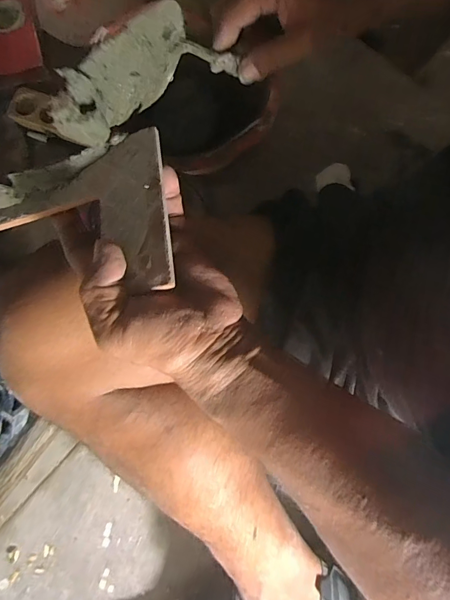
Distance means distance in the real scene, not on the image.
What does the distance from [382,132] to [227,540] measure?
1.857ft

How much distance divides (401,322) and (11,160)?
0.635 m

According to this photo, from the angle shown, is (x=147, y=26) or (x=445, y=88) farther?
(x=445, y=88)

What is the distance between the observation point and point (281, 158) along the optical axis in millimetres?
510

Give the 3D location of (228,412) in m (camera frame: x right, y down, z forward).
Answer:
(0.006, 0.066, 0.271)

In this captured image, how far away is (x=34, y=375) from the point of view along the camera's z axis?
0.343 m

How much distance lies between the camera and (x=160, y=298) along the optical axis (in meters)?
0.267

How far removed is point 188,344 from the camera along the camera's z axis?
262 millimetres

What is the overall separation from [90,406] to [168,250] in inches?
6.63

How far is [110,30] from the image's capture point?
16.61 inches

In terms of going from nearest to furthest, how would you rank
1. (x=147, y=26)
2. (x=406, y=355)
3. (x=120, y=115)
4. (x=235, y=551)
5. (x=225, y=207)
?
1. (x=147, y=26)
2. (x=120, y=115)
3. (x=406, y=355)
4. (x=235, y=551)
5. (x=225, y=207)

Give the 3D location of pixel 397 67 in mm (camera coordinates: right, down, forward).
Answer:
(299, -403, 532)

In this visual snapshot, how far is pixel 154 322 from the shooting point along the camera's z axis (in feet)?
0.834

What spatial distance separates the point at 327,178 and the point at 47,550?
1.993 feet

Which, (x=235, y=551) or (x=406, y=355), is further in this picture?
(x=235, y=551)

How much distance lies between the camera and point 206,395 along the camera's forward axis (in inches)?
10.72

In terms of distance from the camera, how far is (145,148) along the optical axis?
283mm

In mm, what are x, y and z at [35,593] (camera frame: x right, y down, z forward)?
(-231, 349, 618)

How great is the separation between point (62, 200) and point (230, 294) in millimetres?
157

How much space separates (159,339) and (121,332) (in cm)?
2.3

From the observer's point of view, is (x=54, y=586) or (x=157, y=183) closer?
(x=157, y=183)

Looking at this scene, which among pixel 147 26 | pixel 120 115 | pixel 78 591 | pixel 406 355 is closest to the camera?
pixel 147 26

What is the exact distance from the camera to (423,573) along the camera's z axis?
0.237 meters
